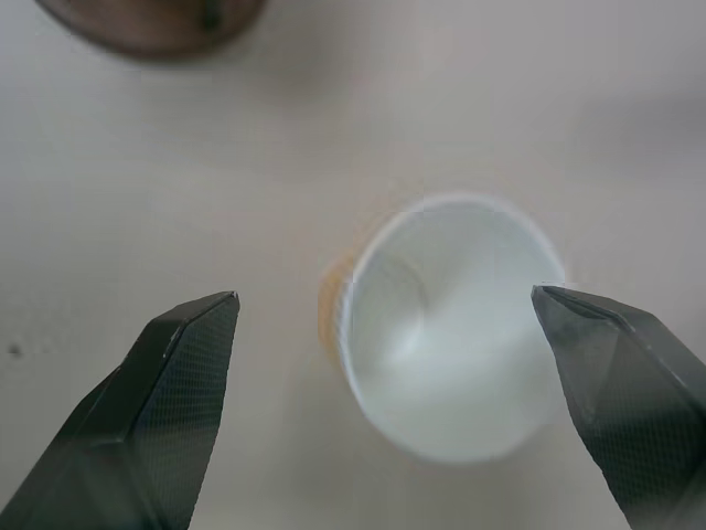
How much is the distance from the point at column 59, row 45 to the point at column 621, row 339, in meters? I'd say 0.214 meters.
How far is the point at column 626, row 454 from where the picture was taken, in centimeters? I'd say 7.0 centimeters.
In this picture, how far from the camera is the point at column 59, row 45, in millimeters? 171 millimeters or so.
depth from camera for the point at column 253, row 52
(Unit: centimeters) I'd estimate 19.1 centimeters.
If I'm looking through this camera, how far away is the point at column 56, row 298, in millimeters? About 175 millimeters from the camera.
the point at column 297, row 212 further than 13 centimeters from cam Yes.
